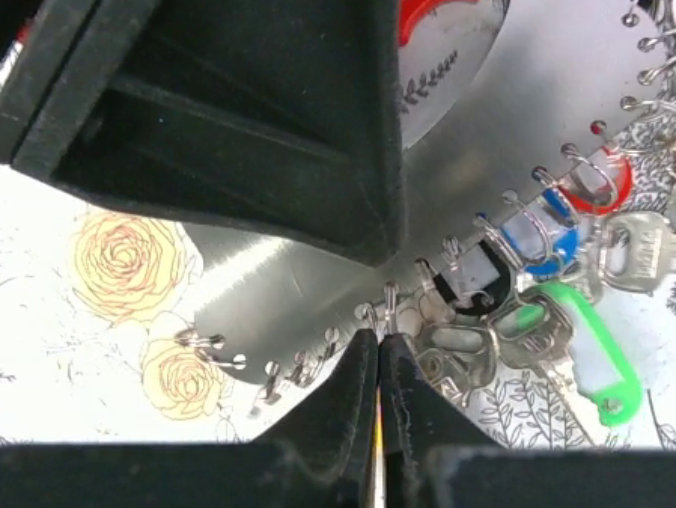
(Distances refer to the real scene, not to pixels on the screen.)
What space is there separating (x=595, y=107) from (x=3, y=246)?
0.181m

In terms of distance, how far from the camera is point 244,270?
0.167 m

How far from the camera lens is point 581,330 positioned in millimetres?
167

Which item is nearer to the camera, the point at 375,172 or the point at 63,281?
the point at 375,172

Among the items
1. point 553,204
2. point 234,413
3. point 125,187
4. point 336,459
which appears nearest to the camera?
point 336,459

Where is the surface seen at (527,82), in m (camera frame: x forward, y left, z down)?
(0.167, -0.055, -0.049)

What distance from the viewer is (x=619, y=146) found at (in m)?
0.172

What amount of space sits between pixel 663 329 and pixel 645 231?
0.106 feet

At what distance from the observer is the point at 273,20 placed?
0.300 ft

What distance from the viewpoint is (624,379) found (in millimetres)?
164

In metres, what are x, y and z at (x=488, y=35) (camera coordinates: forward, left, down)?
(0.176, -0.045, -0.066)

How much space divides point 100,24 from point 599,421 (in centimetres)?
16.6

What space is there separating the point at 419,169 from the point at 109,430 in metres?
0.126

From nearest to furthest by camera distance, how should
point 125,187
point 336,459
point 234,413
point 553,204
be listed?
1. point 336,459
2. point 125,187
3. point 553,204
4. point 234,413

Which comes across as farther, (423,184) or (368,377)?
(423,184)

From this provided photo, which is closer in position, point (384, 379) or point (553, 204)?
point (384, 379)

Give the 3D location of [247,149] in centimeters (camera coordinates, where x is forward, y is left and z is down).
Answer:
(10.9, 1.6, -1.9)

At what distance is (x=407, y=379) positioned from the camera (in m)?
0.108

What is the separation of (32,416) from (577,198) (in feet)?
0.591

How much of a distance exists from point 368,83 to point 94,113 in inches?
1.77

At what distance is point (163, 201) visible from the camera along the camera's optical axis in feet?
0.355

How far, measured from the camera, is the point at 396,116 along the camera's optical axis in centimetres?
10.6

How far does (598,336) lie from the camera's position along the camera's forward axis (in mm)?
166
